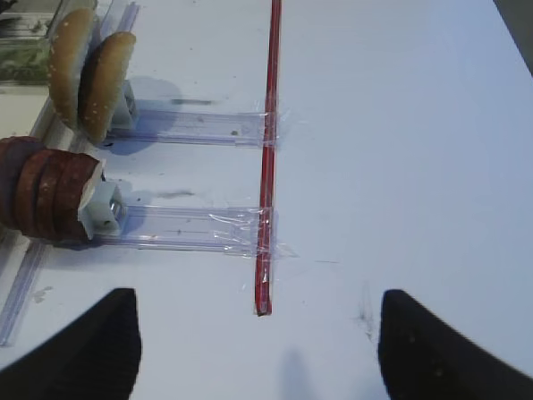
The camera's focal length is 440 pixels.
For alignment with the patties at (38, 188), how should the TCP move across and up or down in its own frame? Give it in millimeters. 142mm left and 23mm down.
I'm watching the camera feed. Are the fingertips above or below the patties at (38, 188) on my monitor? Below.
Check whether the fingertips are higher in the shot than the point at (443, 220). No.
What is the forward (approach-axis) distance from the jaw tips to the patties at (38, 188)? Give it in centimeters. About 17.0cm.
